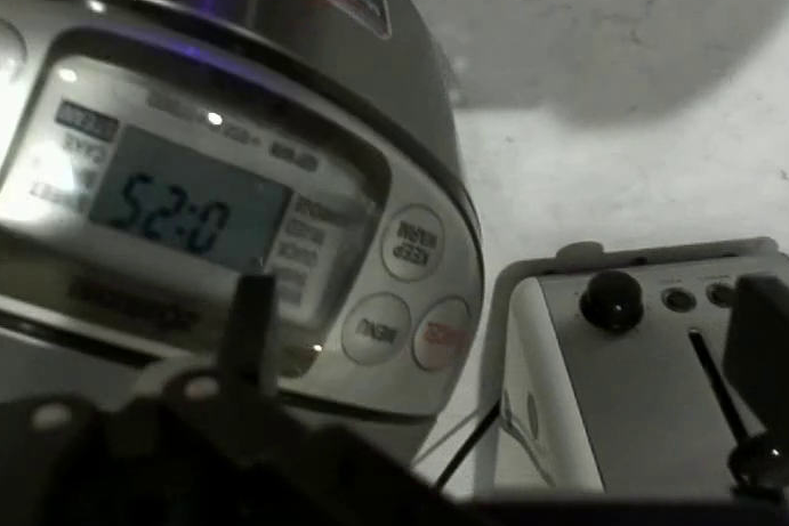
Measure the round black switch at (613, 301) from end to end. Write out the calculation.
Actual size ≈ 3.1 cm
Edges: (600, 328), (628, 273)
Size in pixels = √((628 - 600)² + (328 - 273)²) = 62 px
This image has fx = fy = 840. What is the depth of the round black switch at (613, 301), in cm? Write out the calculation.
Depth = focal length × actual size / size in pixels = 840 × 3.1 / 62 = 42.0 cm
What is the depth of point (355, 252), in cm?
20.8
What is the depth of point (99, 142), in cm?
18.5
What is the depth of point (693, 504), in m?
0.096
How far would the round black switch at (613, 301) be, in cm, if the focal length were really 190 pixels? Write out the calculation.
Depth = focal length × actual size / size in pixels = 190 × 3.1 / 62 = 9.5 cm
